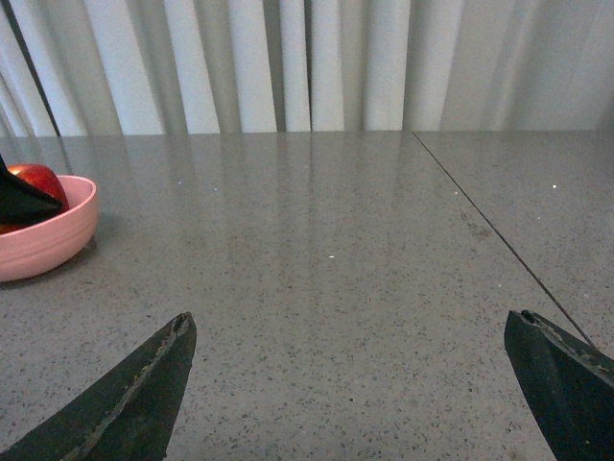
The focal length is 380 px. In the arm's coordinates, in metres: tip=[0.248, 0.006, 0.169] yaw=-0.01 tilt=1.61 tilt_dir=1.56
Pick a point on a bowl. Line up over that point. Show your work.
Bowl: pixel (43, 241)
Going straight down, the gripper lands: below the picture
Error right in the picture ~ -0.216 m
Error up in the picture ~ 0.179 m
Picture right, in the arm's axes = (cos(yaw), sin(yaw)) = (cos(-0.01), sin(-0.01)) = (1.000, -0.010)
Picture up, in the arm's axes = (-sin(yaw), cos(yaw)) = (0.010, 1.000)
Move = error right * picture right + error up * picture up = -0.216 * (1.000, -0.010) + 0.179 * (0.010, 1.000) = (-0.214, 0.181) m
New position = tip + move = (0.248, 0.006) + (-0.214, 0.181) = (0.034, 0.187) m
Length of the move = sqrt((-0.214)**2 + 0.181**2) = 0.280 m
Lined up already (within 0.02 m)? 0.280 >= 0.02, so no
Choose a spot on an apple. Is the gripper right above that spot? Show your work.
Apple: pixel (38, 179)
Going straight down, the gripper lands: below the picture
Error right in the picture ~ -0.248 m
Error up in the picture ~ 0.241 m
Picture right, in the arm's axes = (cos(yaw), sin(yaw)) = (cos(-0.01), sin(-0.01)) = (1.000, -0.010)
Picture up, in the arm's axes = (-sin(yaw), cos(yaw)) = (0.010, 1.000)
Move = error right * picture right + error up * picture up = -0.248 * (1.000, -0.010) + 0.241 * (0.010, 1.000) = (-0.246, 0.243) m
New position = tip + move = (0.248, 0.006) + (-0.246, 0.243) = (0.002, 0.249) m
Length of the move = sqrt((-0.246)**2 + 0.243**2) = 0.346 m
Lined up (within 0.02 m)? 0.346 >= 0.02, so no
